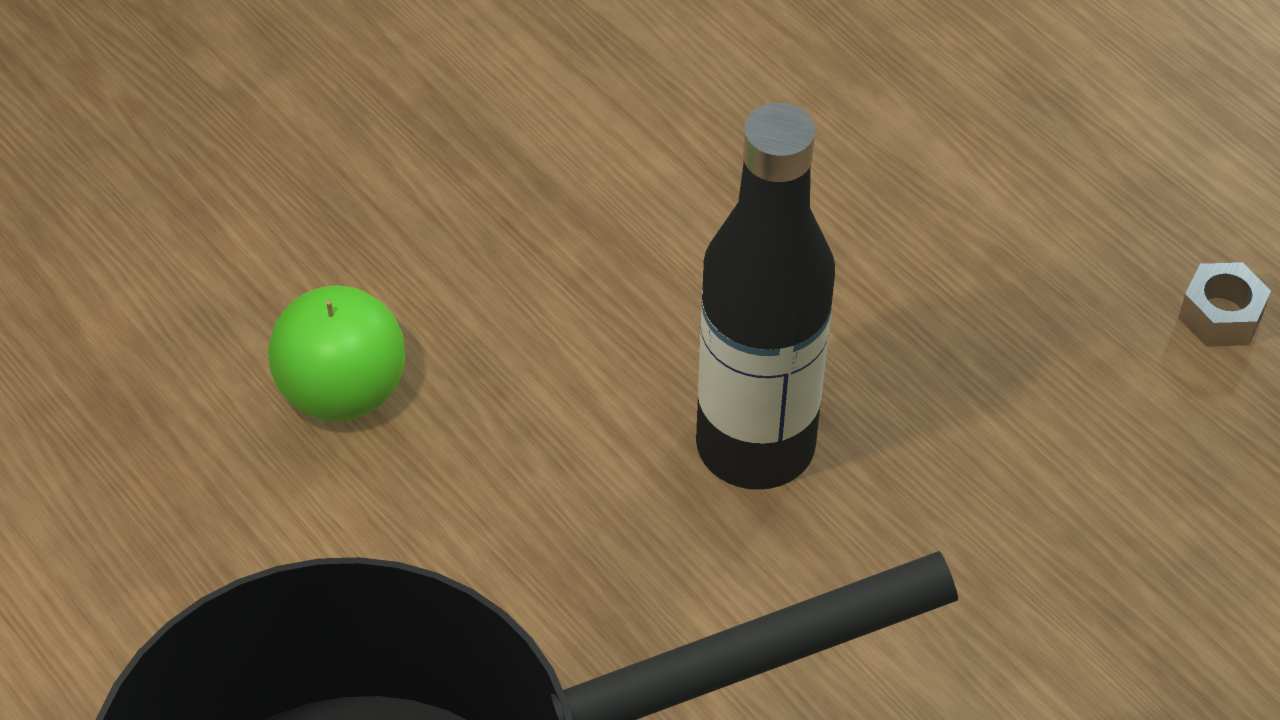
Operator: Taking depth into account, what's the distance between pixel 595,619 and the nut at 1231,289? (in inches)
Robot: About 15.0in.
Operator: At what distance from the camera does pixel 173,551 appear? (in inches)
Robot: About 47.0in.
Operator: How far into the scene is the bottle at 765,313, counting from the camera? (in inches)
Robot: About 43.5in.
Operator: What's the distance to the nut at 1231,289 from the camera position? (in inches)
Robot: About 50.4in.
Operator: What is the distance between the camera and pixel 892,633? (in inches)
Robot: About 46.0in.
